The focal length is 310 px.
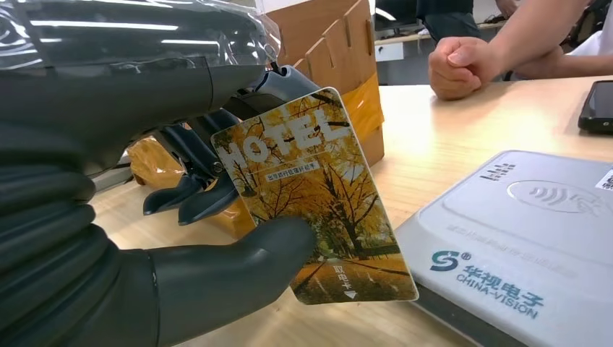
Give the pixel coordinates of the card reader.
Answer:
(520, 239)

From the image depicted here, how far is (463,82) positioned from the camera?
0.39 m

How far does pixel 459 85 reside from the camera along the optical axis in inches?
15.61
